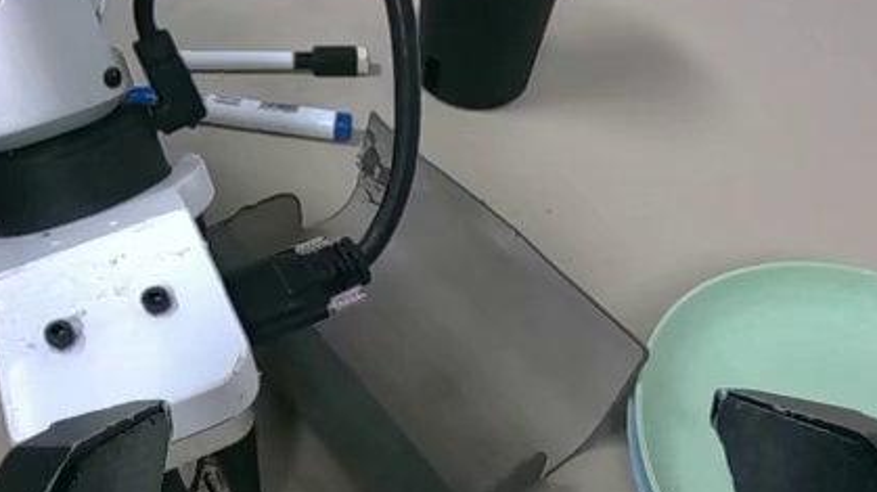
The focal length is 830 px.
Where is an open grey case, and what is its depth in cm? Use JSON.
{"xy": [461, 359], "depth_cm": 31.1}
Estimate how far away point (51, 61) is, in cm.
19.2
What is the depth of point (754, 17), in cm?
47.3
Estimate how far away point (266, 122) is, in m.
0.39
